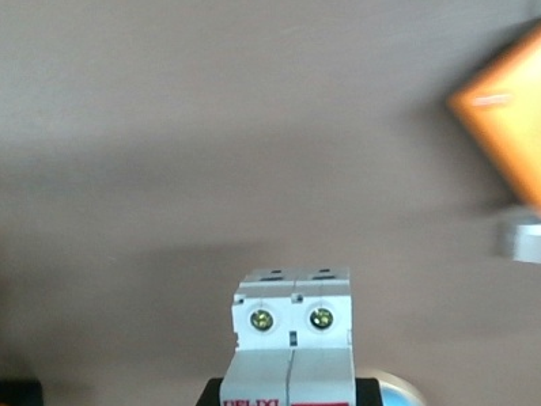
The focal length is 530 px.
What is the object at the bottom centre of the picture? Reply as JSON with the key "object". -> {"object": "circuit breaker"}
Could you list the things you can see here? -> I can see a white circuit breaker with red lettering, part of an orange object, a small silvery-grey object, part of something round with a blue middle, and dark parts along the bottom edge, all against a plain grey-brown surface.
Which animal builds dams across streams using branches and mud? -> The beaver
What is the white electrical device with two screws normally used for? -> It cuts off the electricity when a circuit is overloaded or shorted.
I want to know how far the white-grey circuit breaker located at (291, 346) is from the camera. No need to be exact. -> Roughly 159mm.
